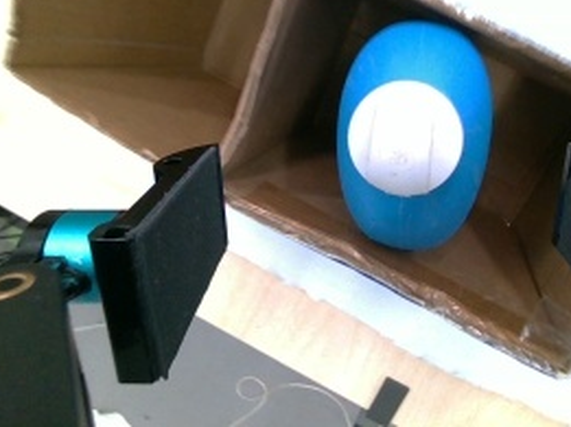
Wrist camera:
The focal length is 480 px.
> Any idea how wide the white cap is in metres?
0.032 metres.
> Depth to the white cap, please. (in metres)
0.130 metres.
